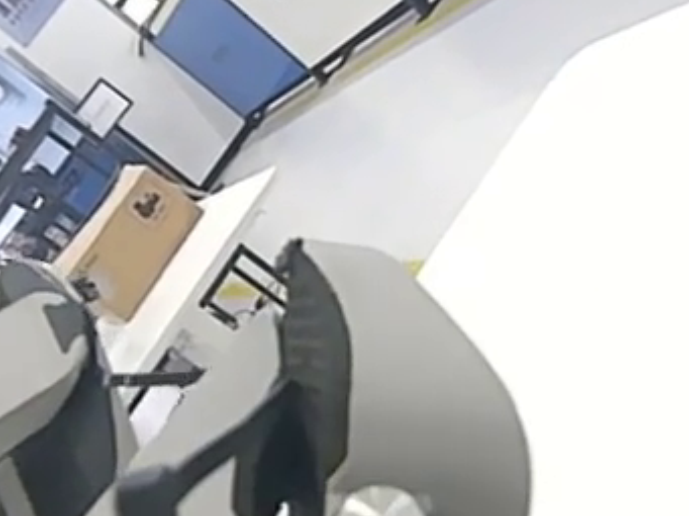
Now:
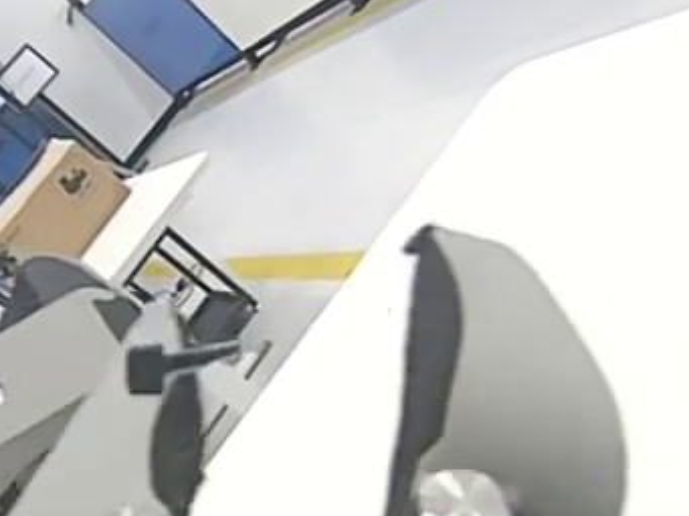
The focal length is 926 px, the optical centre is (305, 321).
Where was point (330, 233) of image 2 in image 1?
[398, 241]
